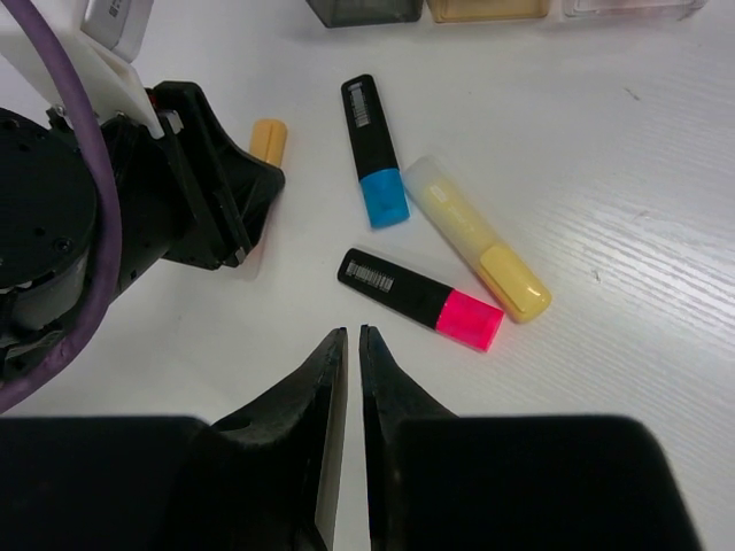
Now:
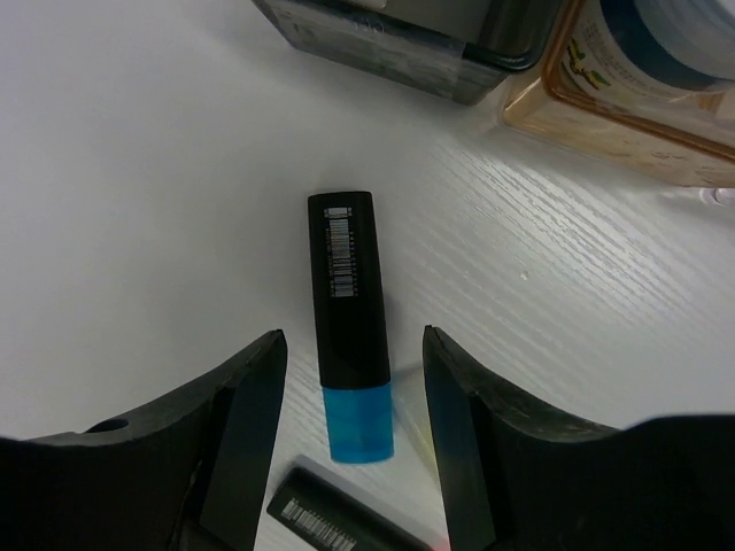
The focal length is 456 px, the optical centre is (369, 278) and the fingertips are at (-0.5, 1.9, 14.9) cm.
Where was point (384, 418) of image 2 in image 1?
[397, 187]
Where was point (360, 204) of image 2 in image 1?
[365, 80]
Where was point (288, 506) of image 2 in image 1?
[349, 266]
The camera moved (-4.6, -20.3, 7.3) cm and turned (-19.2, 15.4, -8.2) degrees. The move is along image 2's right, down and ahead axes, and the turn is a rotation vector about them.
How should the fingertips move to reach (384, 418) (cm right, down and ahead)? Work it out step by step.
Match in image 1: (397, 187)
Lens distortion: small
With the camera's turn undone = (397, 187) rotated by (19.2, -15.4, 8.2) degrees = (295, 2)
Shift in y = 2 − 418 = -416 px
Pixels from centre = 2 − 278 = -276 px
Depth = (focal length × move down − pixels from centre × move ahead) ÷ shift = (456 × (-20.3) − (-276) × 7.3) ÷ (-416) = (-9256.8 − (-2014.8)) ÷ (-416) = -7242 ÷ (-416) = 17.4 cm
Right of the camera = (x − centre x) × depth ÷ focal length = (384 − 369) × 17.4 ÷ 456 = 0.6 cm
Down from the camera = (y − centre y) × depth ÷ focal length = (418 − 278) × 17.4 ÷ 456 = 5.3 cm
Offset = (right, down, depth) − fingertips = (0.6, 5.3, 17.4) − (-0.5, 1.9, 14.9) = (1.1, 3.4, 2.5) cm
Between the fingers? no
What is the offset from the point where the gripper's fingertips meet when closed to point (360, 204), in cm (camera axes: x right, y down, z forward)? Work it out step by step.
Match in image 1: (365, 80)
Lens distortion: small
With the camera's turn undone = (365, 80) rotated by (19.2, -15.4, 8.2) degrees = (272, -163)
Shift in y = -163 − 204 = -367 px
Pixels from centre = -163 − 278 = -441 px
Depth = (focal length × move down − pixels from centre × move ahead) ÷ shift = (456 × (-20.3) − (-441) × 7.3) ÷ (-367) = (-9256.8 − (-3219.3)) ÷ (-367) = -6037.5 ÷ (-367) = 16.5 cm
Right of the camera = (x − centre x) × depth ÷ focal length = (360 − 369) × 16.5 ÷ 456 = -0.3 cm
Down from the camera = (y − centre y) × depth ÷ focal length = (204 − 278) × 16.5 ÷ 456 = -2.7 cm
Offset = (right, down, depth) − fingertips = (-0.3, -2.7, 16.5) − (-0.5, 1.9, 14.9) = (0.2, -4.6, 1.6) cm
Between the fingers? no
